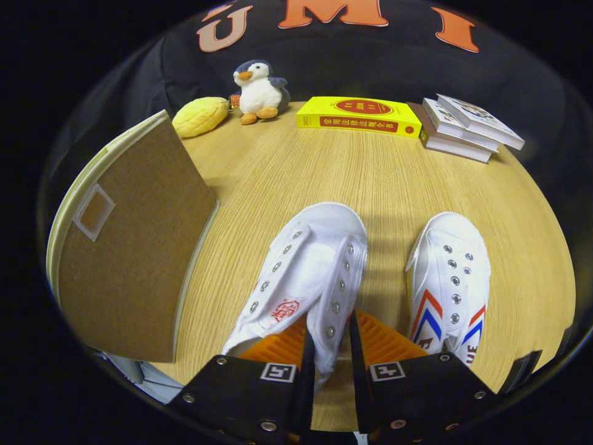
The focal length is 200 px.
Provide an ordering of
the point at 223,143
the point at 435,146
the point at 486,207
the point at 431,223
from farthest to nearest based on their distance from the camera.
the point at 223,143
the point at 435,146
the point at 486,207
the point at 431,223

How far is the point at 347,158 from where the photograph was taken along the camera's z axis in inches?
12.44

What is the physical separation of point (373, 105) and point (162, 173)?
0.47 meters

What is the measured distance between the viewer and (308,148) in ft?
1.15

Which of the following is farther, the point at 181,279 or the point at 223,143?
the point at 223,143

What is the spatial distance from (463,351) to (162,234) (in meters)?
0.29

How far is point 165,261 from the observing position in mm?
187

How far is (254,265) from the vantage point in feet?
0.71

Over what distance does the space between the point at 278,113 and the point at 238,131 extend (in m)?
0.12

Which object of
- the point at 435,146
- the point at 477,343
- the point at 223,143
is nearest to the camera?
the point at 477,343

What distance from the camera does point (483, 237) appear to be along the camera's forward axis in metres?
0.18

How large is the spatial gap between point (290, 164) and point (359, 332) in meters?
0.30

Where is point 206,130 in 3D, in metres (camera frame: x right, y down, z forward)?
(-0.269, -0.300, 0.485)

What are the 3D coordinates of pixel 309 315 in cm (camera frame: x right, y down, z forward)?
(0.6, 6.4, 11.1)

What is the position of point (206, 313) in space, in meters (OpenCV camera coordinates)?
(-0.106, 0.112, 0.189)

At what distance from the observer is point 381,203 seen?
24.5 centimetres

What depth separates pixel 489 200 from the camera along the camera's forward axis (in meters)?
0.21

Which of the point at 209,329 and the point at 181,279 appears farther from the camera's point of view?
the point at 181,279

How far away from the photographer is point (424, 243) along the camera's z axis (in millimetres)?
152

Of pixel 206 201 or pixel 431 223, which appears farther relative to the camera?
pixel 206 201

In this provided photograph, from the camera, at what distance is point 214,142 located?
446mm

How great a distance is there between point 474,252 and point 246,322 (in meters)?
0.20

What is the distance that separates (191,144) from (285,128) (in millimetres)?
277
